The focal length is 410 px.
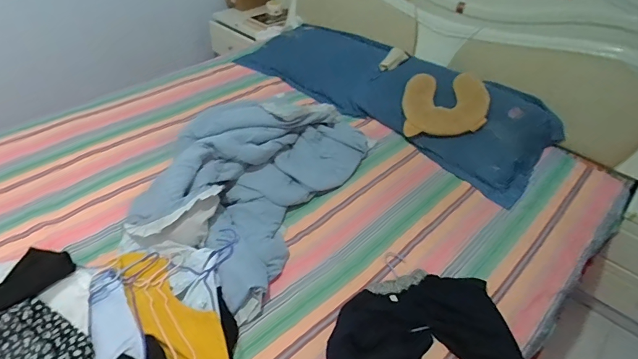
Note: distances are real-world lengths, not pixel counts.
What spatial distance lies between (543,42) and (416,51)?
646 mm

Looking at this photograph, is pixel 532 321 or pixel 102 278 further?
pixel 532 321

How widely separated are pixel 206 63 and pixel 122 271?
1449 mm

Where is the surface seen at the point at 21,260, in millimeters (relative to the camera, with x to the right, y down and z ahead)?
(-744, 204, 1021)

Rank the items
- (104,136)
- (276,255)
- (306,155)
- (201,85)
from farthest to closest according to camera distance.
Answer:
(201,85)
(104,136)
(306,155)
(276,255)

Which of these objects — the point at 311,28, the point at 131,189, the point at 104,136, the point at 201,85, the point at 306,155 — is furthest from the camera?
the point at 311,28

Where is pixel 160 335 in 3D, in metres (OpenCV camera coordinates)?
(-0.353, 0.346, 0.908)

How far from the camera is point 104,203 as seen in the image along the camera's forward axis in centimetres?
122.1

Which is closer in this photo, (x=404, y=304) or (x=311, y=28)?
(x=404, y=304)

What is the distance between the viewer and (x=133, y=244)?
1090 mm

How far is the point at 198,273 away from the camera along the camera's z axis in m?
1.009

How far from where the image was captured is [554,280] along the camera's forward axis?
1.351 m

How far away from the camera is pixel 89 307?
922mm

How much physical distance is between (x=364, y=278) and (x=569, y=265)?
28.65 inches

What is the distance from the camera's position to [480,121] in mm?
1638

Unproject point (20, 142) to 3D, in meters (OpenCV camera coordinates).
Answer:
(-1.108, -0.139, 1.513)

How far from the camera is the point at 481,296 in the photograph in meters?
1.019

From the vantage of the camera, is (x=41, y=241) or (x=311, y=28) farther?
(x=311, y=28)

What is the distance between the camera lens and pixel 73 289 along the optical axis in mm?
957

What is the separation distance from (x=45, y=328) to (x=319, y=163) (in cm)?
84.9

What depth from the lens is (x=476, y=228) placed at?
4.512 ft

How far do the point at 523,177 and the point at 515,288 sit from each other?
15.72 inches

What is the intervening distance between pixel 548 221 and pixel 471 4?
131.1 centimetres
